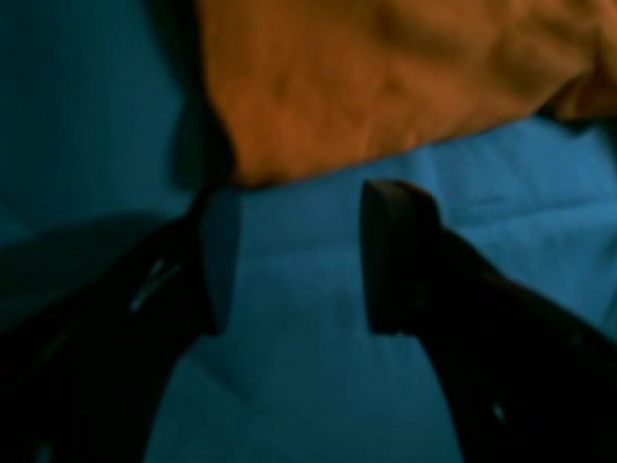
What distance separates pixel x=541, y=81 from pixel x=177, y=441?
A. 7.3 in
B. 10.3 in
B
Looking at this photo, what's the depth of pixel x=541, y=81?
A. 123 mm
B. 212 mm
B
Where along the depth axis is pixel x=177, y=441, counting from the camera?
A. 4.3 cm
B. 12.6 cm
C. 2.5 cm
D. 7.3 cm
B
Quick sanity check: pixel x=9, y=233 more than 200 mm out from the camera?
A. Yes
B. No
B
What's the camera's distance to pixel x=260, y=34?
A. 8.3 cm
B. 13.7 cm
B
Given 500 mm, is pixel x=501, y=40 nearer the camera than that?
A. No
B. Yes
B
